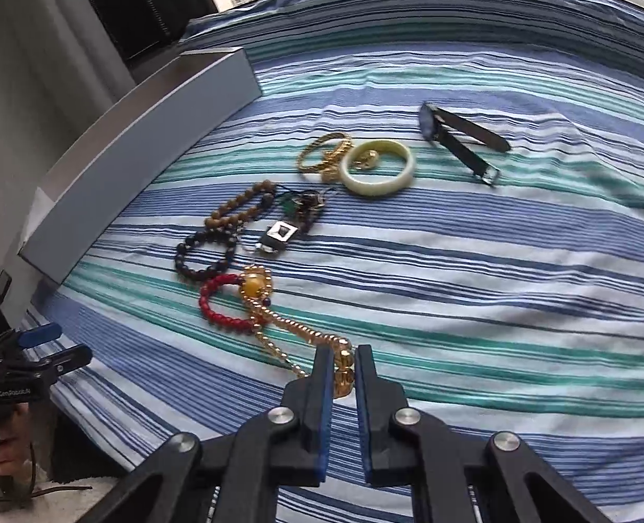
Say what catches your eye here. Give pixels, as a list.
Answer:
- golden bead necklace [295,324]

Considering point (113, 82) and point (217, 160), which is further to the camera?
point (113, 82)

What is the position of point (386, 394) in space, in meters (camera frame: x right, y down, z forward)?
(0.018, 0.038, 0.084)

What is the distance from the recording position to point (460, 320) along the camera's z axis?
0.207m

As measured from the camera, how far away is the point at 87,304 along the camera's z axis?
1.134 feet

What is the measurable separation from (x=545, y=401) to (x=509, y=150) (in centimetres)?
24.3

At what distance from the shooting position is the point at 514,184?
252 millimetres

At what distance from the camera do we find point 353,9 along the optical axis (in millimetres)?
471

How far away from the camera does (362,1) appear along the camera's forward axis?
454 mm

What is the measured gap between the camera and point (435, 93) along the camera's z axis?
363 millimetres

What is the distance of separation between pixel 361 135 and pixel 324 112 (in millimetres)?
82

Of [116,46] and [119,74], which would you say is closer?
[119,74]

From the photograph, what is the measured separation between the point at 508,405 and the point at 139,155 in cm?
52.7

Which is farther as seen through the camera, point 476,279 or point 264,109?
point 264,109

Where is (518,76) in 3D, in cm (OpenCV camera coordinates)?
(27.9, -27.2, 34.5)

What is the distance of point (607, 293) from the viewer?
0.174 metres

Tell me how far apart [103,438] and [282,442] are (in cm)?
30.0

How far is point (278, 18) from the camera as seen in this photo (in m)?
0.525
